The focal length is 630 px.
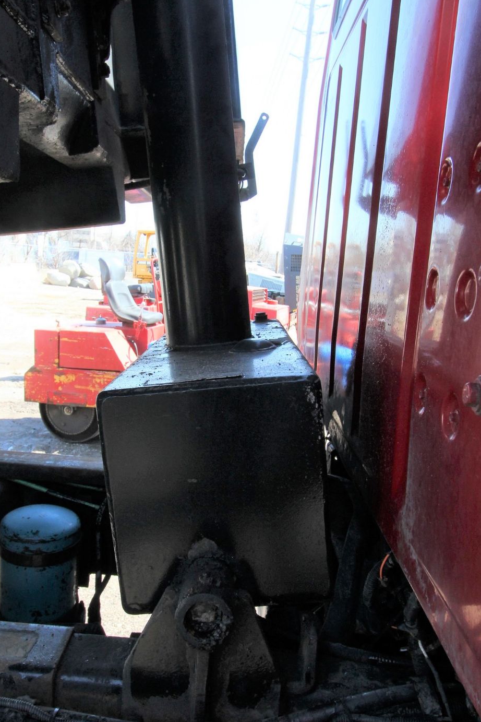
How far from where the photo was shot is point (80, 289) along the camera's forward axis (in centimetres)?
2738

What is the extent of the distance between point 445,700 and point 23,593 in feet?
4.83

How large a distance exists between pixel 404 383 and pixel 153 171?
3.14ft

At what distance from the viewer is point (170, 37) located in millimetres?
1693

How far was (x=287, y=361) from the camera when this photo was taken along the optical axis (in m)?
1.46

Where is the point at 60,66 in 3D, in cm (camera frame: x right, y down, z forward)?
(-44, -72, 151)

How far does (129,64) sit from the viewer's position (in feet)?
7.27

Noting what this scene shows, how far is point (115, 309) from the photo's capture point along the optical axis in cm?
792

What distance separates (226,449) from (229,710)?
535 mm

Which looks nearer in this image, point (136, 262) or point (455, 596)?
point (455, 596)

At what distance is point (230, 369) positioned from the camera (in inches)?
54.1

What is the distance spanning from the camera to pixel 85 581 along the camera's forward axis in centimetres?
265

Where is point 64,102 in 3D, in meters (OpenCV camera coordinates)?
(-0.46, -0.68, 1.63)

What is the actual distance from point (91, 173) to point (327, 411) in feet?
3.88

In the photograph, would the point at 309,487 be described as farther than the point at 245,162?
No

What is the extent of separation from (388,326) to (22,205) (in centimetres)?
144

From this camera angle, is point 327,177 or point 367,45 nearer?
point 367,45

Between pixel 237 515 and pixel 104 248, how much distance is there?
39866 millimetres

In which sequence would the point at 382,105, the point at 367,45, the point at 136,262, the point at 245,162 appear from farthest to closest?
the point at 136,262
the point at 245,162
the point at 367,45
the point at 382,105

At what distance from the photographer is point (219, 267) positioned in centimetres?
176

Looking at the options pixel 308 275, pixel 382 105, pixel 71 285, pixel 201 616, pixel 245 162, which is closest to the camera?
pixel 201 616

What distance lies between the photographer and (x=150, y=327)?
308 inches

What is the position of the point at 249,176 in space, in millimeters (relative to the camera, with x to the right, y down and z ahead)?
(33, -708, 2410)
